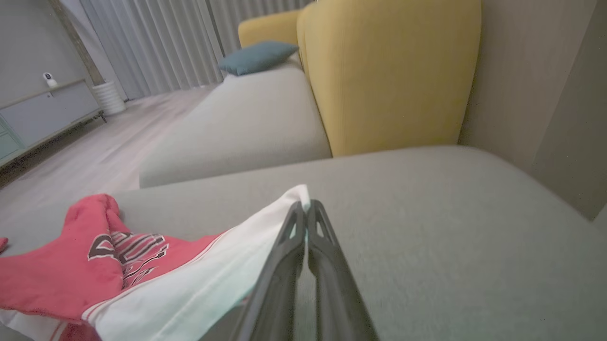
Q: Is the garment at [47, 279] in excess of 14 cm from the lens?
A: yes
